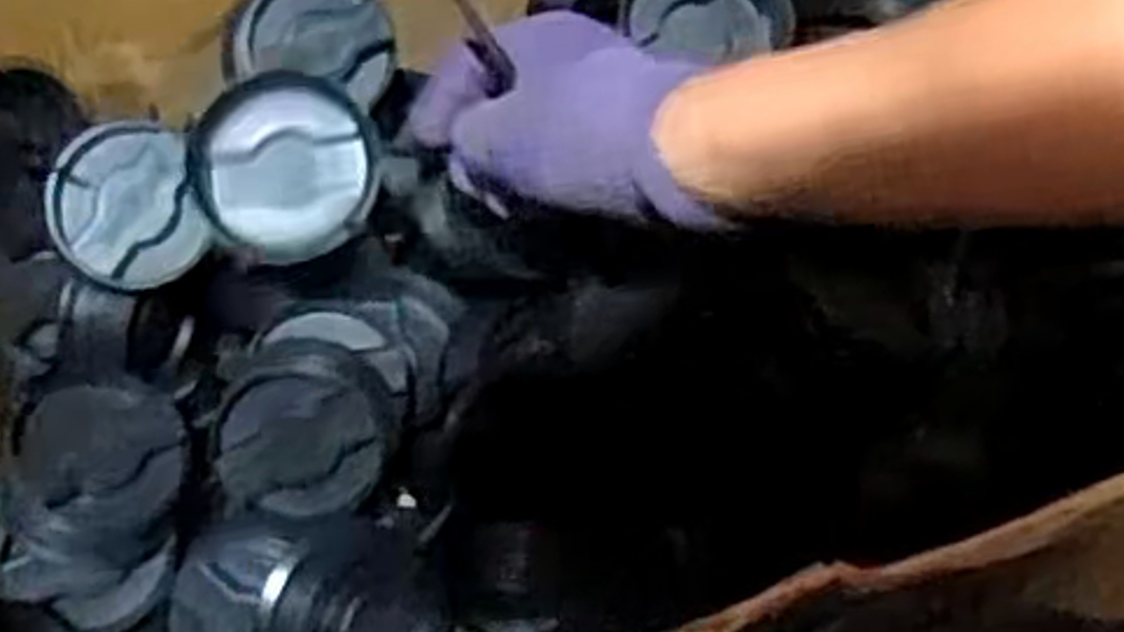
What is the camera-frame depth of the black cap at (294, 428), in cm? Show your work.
Edges: (211, 427), (401, 427)
True size across the line of sight: about 7.8 cm
Size in pixels = 401 - 211 = 190 px
Focal length: about 1500 px
Distance from the camera = focal length * true size / size in pixels = 1500 * 7.8 / 190 = 61.6 cm
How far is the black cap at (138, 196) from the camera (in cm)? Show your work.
Edges: (128, 119), (128, 294)
True size across the line of sight: about 7.3 cm
Size in pixels = 294 - 119 = 175 px
Distance from the camera = focal length * true size / size in pixels = 1500 * 7.3 / 175 = 62.6 cm
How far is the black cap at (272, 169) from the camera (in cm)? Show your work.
Edges: (282, 72), (282, 267)
True size across the line of sight: about 7.9 cm
Size in pixels = 267 - 72 = 195 px
Distance from the camera = focal length * true size / size in pixels = 1500 * 7.9 / 195 = 60.8 cm
